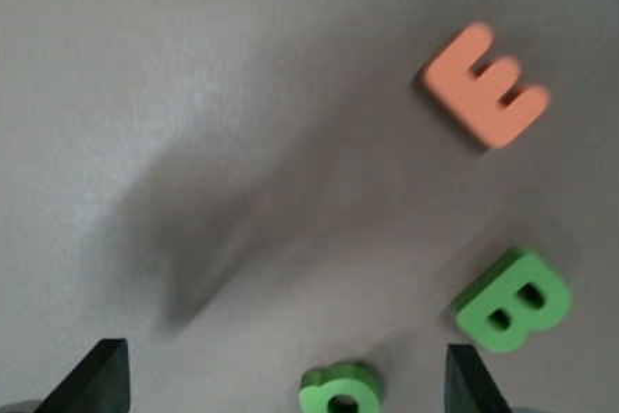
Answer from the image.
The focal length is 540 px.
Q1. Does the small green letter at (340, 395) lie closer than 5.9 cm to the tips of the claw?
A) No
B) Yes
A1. B) Yes

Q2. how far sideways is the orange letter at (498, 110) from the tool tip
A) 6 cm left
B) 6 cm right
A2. B) 6 cm right

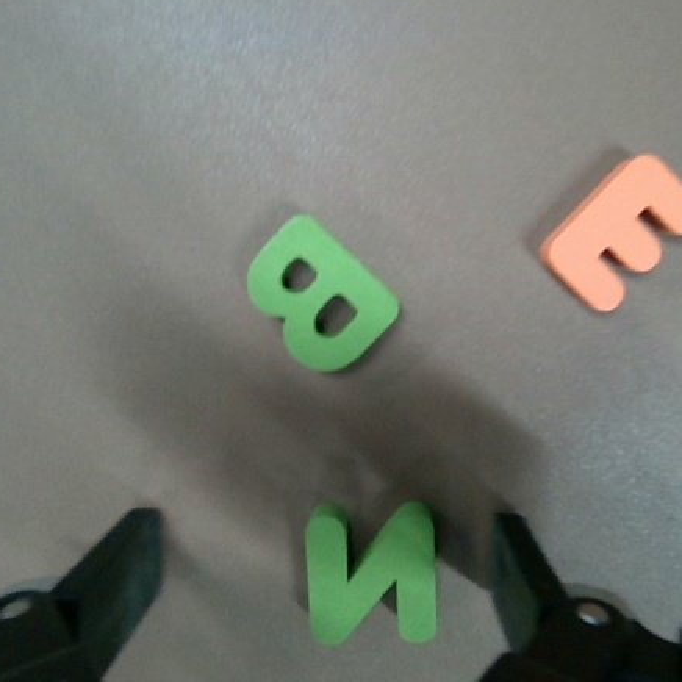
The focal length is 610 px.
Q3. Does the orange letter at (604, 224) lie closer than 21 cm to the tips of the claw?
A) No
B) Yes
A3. B) Yes

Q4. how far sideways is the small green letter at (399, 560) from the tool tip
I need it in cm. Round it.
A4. 2 cm right

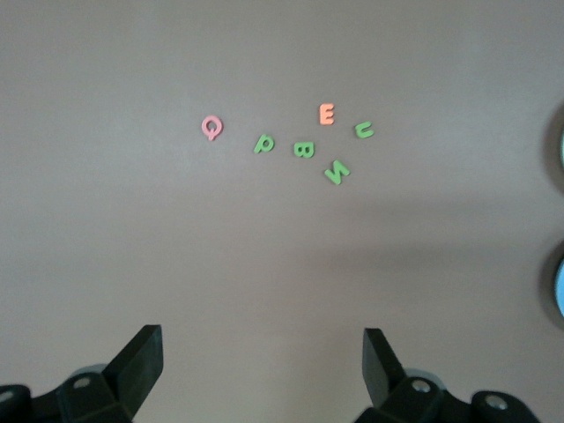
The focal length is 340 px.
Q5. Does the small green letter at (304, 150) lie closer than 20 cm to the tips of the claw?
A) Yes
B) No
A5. B) No

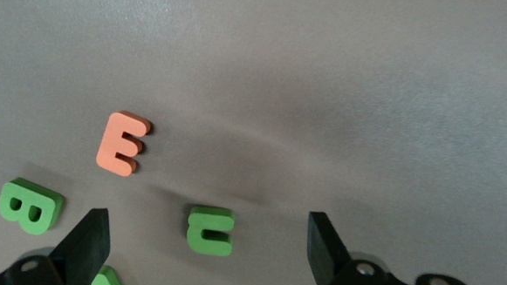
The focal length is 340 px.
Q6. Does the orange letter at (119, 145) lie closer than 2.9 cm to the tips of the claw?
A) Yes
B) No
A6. B) No

